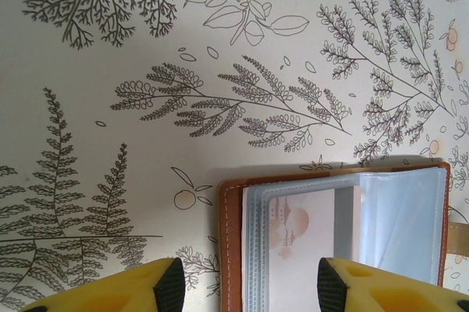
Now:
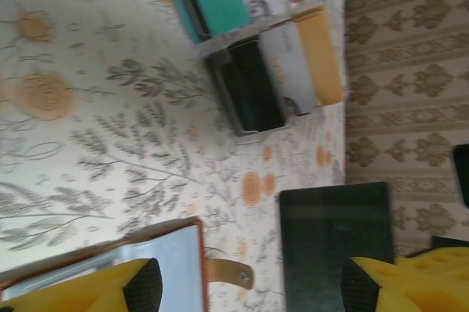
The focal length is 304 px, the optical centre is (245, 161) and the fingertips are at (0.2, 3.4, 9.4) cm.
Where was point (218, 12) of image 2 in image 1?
out of view
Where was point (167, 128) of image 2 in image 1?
[423, 25]
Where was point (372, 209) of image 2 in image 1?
out of view
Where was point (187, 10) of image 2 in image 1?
out of view
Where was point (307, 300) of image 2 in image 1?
out of view
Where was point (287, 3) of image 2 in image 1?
out of view
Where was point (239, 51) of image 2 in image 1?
out of view
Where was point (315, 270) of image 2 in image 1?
out of view
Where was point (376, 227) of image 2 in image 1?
out of view
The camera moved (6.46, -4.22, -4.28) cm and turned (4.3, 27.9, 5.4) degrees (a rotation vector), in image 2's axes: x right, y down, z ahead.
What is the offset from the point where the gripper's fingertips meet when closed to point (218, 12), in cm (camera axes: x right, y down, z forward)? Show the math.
Same point in image 1: out of view, so can't triangulate
Estimated depth ≈ 25.5 cm
Right of the camera = (x − centre x) × depth ÷ focal length = (218 − 245) × 25.5 ÷ 304 = -2.3 cm
Down from the camera = (y − centre y) × depth ÷ focal length = (12 − 161) × 25.5 ÷ 304 = -12.5 cm
From the fingertips = (right, down, depth) − fingertips = (-2.3, -12.5, 25.5) − (0.2, 3.4, 9.4) = (-2.5, -15.9, 16.1) cm
Between the fingers? no
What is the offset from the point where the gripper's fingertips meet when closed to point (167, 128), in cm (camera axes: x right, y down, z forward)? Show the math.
Same point in image 1: (423, 25)
Lens distortion: small
Without the rotation = (423, 25) rotated by (-4.3, -27.9, -5.4) degrees = (246, 60)
Disparity in x = 246 − 167 = 79 px
Pixels from centre = 246 − 245 = 1 px
Depth = (focal length × move right − pixels from centre × move ahead) ÷ disparity = (304 × 6.46 − 1 × (-4.28)) ÷ 79 = (1963.84 − (-4.28)) ÷ 79 = 1968.12 ÷ 79 = 24.9 cm
Right of the camera = (x − centre x) × depth ÷ focal length = (167 − 245) × 24.9 ÷ 304 = -6.4 cm
Down from the camera = (y − centre y) × depth ÷ focal length = (128 − 161) × 24.9 ÷ 304 = -2.7 cm
From the fingertips = (right, down, depth) − fingertips = (-6.4, -2.7, 24.9) − (0.2, 3.4, 9.4) = (-6.6, -6.1, 15.5) cm
Between the fingers? no
